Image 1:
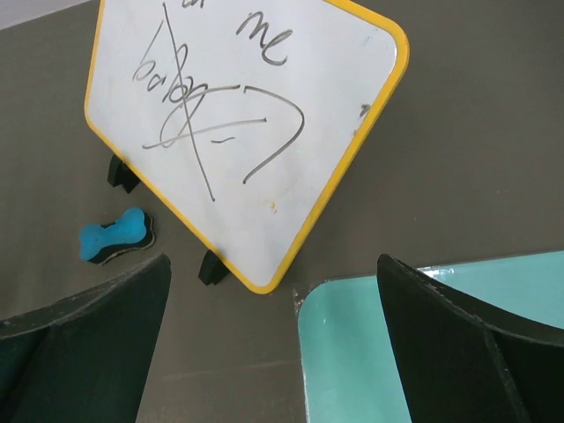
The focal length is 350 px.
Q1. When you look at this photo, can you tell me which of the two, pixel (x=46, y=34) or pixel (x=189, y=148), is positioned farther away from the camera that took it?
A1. pixel (x=46, y=34)

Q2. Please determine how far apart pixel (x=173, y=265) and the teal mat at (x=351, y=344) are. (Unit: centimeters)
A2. 17.8

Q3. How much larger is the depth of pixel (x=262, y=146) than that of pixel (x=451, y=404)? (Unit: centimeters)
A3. 17.0

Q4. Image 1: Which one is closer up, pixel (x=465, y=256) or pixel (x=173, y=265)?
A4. pixel (x=465, y=256)

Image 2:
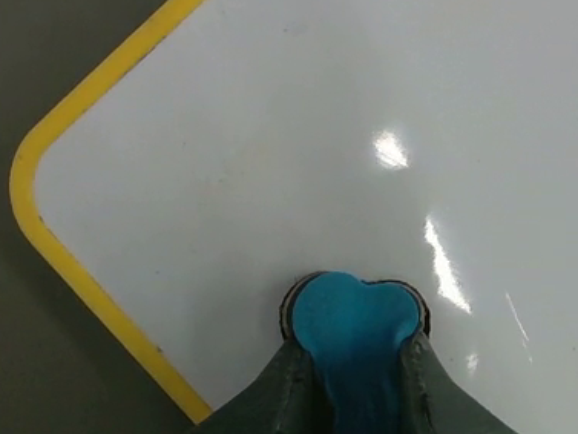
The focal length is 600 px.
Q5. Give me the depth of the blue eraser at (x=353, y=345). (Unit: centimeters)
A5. 13.2

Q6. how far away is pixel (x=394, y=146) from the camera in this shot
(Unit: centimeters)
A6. 15.0

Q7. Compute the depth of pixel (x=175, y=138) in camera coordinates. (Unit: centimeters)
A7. 15.5

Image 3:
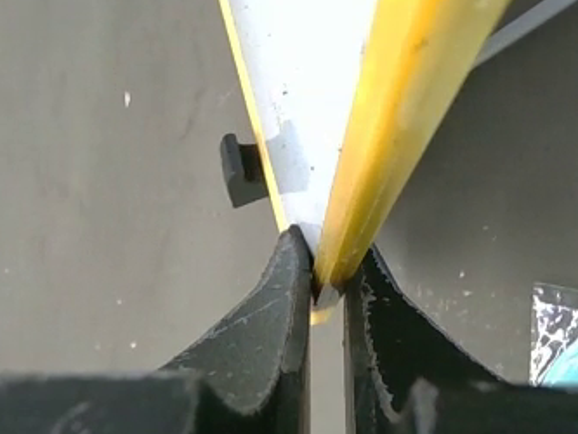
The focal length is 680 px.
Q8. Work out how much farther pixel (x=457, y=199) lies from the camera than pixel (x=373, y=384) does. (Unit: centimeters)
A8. 11.2

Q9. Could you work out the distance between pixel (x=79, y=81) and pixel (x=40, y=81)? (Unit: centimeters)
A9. 4.0

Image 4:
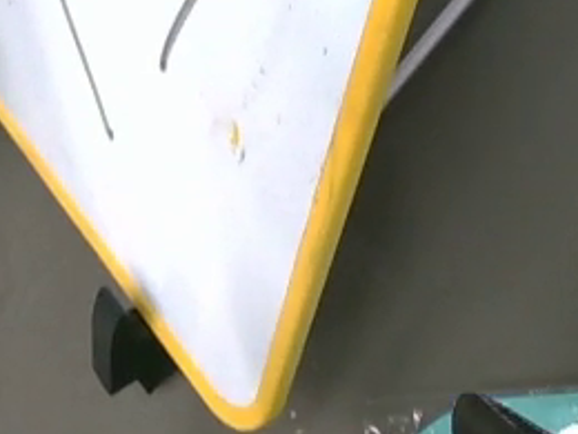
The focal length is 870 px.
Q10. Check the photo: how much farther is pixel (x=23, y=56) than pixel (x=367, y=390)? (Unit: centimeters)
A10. 4.9

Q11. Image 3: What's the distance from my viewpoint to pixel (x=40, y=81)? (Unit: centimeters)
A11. 36.2

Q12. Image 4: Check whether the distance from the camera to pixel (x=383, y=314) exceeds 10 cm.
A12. yes

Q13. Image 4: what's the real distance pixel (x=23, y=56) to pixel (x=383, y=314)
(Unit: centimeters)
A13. 14.1

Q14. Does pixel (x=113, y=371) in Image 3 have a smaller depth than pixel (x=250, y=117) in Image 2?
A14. no

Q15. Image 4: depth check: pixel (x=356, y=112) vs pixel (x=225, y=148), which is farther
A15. pixel (x=225, y=148)

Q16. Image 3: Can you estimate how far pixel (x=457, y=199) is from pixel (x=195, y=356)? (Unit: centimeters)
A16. 12.0

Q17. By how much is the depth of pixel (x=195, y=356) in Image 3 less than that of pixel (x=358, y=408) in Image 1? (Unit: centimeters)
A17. 17.4

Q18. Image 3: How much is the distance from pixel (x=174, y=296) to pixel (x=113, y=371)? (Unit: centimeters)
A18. 5.9

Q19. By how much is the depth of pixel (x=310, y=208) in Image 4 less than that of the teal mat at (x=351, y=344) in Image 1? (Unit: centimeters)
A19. 10.3

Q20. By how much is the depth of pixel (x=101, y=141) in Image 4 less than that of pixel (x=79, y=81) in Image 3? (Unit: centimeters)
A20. 9.0

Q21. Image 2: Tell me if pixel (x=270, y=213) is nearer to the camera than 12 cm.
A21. no

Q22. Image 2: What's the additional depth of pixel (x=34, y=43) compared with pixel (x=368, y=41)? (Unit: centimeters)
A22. 3.9

